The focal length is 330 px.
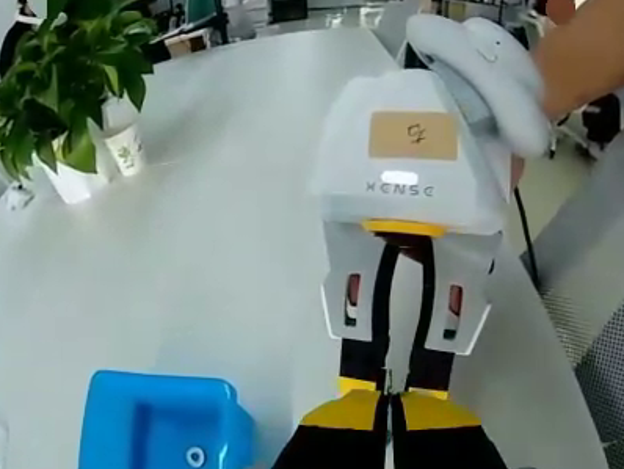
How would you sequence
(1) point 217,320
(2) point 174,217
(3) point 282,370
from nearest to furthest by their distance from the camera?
(3) point 282,370 → (1) point 217,320 → (2) point 174,217

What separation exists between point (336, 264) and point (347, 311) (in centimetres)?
2.5

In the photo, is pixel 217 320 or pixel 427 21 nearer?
pixel 427 21

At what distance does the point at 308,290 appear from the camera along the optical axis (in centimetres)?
28.5

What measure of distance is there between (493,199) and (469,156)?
17 mm

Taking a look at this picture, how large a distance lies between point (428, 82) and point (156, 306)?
303 millimetres

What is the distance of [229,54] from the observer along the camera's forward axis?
3.803ft

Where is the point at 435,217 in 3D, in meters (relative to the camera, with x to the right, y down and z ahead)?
(0.036, -0.005, 0.092)

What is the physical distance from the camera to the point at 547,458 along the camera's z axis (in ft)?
0.462

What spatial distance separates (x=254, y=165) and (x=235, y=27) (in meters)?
3.015

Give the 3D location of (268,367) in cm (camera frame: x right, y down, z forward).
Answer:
(-3.6, 10.0, 23.7)

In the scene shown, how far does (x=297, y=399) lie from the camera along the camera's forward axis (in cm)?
21.6

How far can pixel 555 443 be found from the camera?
0.481 ft

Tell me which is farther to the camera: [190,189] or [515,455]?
[190,189]

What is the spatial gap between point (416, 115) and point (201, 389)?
0.188 m

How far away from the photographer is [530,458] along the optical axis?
14.6 cm

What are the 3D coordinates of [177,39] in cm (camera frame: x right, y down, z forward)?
(-127.4, -166.5, 238.3)

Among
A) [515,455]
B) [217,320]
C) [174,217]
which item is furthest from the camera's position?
[174,217]

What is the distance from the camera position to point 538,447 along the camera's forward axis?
14.9 centimetres

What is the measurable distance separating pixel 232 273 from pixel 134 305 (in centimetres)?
11.5

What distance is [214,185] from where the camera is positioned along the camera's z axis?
432 mm

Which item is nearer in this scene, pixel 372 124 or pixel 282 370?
pixel 372 124

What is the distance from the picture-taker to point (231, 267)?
1.044 ft
